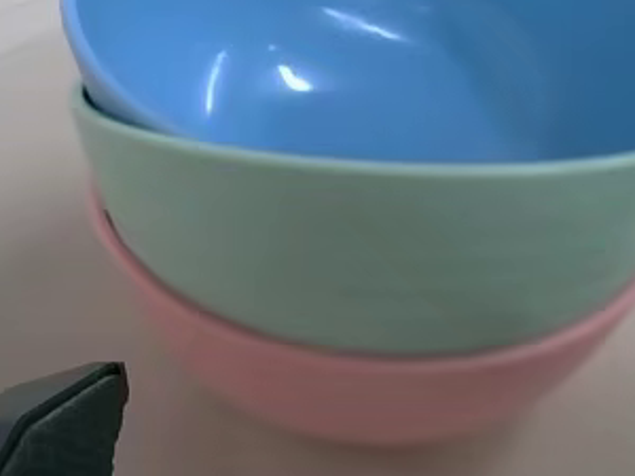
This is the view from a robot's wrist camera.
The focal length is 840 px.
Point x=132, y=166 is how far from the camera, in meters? 0.139 m
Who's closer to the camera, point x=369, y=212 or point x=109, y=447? Point x=109, y=447
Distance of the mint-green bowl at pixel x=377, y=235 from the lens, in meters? 0.126 m
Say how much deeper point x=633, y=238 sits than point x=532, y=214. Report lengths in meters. 0.021 m
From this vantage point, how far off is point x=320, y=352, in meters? 0.143 m
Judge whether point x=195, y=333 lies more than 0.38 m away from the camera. Nope
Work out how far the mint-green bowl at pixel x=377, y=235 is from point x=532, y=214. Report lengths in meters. 0.024 m
